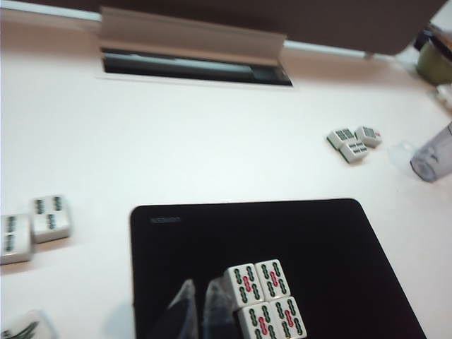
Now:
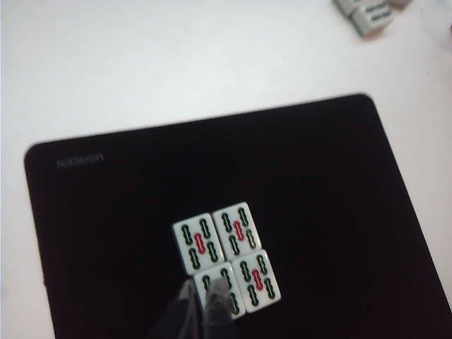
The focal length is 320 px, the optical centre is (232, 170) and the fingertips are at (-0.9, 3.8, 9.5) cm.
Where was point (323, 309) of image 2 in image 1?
out of view
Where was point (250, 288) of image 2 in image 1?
[284, 324]
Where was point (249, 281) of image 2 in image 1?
[283, 318]
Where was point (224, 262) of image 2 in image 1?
[264, 300]
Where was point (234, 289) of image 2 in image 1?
[272, 322]
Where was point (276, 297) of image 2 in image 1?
[303, 334]
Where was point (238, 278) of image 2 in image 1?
[275, 315]
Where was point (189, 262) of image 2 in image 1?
[239, 297]
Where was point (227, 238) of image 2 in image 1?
[265, 283]
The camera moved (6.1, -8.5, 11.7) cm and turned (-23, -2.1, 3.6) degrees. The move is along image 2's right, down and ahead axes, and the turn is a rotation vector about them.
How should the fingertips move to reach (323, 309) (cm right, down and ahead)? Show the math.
Same point in image 1: out of view, so can't triangulate
Estimated depth ~ 30.3 cm
Right of the camera = (x - centre x) * depth / focal length = (323 - 232) * 30.3 / 320 = 8.6 cm
Down from the camera = (y - centre y) * depth / focal length = (309 - 170) * 30.3 / 320 = 13.2 cm
Offset = (right, down, depth) - fingertips = (8.6, 13.2, 30.3) - (-0.9, 3.8, 9.5) = (9.5, 9.4, 20.8) cm
Would closing now pinch that exact spot? no
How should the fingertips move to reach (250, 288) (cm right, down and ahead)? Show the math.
Same point in image 1: (284, 324)
Lens distortion: small
Without the rotation = (284, 324) rotated by (23, 2.1, -3.6) degrees = (296, 182)
Parallax in y = 182 - 288 = -106 px
Pixels from centre = 182 - 170 = 12 px
Depth = (focal length * move down - pixels from centre * move ahead) / parallax = (320 * (-8.5) - 12 * 11.7) / (-106) = (-2720 - 140.4) / (-106) = -2860.4 / (-106) = 27.0 cm
Right of the camera = (x - centre x) * depth / focal length = (250 - 232) * 27.0 / 320 = 1.5 cm
Down from the camera = (y - centre y) * depth / focal length = (288 - 170) * 27.0 / 320 = 10.0 cm
Offset = (right, down, depth) - fingertips = (1.5, 10.0, 27.0) - (-0.9, 3.8, 9.5) = (2.4, 6.2, 17.5) cm
Would closing now pinch that exact spot? no
